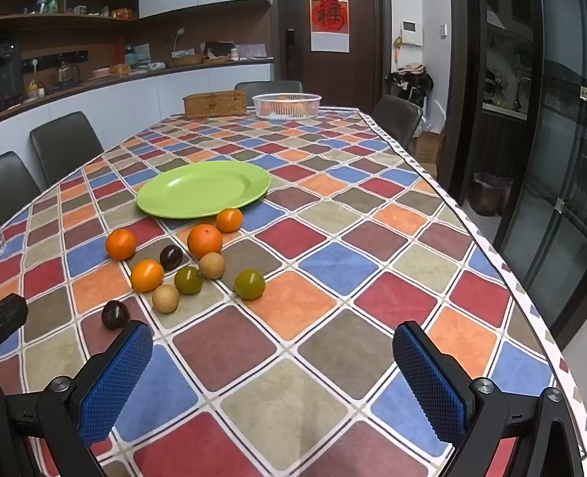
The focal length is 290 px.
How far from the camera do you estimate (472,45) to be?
1.372 m

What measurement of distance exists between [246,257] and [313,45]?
246.8 cm

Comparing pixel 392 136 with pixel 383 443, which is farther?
pixel 392 136

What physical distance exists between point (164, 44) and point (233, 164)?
2.257 meters

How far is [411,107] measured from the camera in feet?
2.432

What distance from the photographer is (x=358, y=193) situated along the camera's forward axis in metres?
0.471

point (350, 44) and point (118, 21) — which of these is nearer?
point (118, 21)

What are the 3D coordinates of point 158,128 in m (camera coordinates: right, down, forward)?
(-0.506, -0.416, 0.971)

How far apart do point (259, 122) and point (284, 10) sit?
6.015 ft

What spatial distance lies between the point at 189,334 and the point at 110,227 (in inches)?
10.02

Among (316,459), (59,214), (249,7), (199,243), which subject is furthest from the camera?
(249,7)

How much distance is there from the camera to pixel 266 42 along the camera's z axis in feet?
6.412

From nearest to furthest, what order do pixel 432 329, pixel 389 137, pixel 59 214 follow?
pixel 432 329 < pixel 59 214 < pixel 389 137

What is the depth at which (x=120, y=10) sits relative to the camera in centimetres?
145.1

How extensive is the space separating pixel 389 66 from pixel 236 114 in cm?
169.7

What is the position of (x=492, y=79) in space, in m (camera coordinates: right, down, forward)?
(1.598, -1.229, 1.660)

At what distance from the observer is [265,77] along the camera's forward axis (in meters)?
1.912

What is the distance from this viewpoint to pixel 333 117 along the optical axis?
103.0 cm

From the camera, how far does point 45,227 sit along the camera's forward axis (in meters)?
0.379

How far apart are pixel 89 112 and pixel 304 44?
1.818m

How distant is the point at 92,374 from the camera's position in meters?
0.065

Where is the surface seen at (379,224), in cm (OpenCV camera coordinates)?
(11.7, -1.9, 38.9)
